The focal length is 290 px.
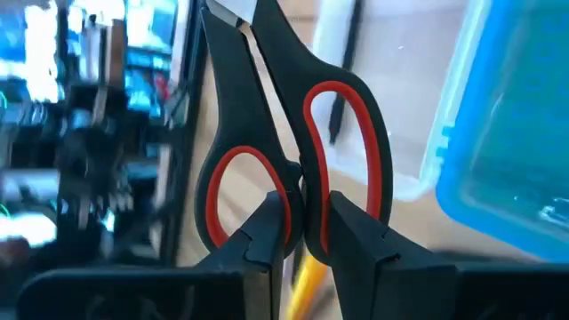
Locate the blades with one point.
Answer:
[235, 10]

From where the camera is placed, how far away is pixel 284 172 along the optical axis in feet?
0.314

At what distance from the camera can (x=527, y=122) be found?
0.553ft

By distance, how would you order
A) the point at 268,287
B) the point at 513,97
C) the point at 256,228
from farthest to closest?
1. the point at 513,97
2. the point at 256,228
3. the point at 268,287

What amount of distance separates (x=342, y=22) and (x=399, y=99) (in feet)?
0.322

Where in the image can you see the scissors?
(298, 133)

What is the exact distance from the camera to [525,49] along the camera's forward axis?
167mm

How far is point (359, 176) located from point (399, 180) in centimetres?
3.7

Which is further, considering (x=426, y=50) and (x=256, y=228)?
(x=426, y=50)

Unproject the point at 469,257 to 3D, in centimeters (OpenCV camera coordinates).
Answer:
(12.7, 6.6, 19.5)

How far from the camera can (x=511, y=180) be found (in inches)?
6.89

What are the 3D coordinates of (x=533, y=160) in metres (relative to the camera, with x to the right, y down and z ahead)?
(0.146, 0.000, 0.166)

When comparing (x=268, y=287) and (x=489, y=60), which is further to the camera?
(x=489, y=60)

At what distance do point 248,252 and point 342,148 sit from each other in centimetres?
22.5

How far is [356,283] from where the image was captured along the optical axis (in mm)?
73

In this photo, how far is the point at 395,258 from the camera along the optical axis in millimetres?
61

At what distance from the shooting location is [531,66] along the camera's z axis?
0.166 m

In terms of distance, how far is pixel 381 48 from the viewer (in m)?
0.241

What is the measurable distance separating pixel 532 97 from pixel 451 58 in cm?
5.6
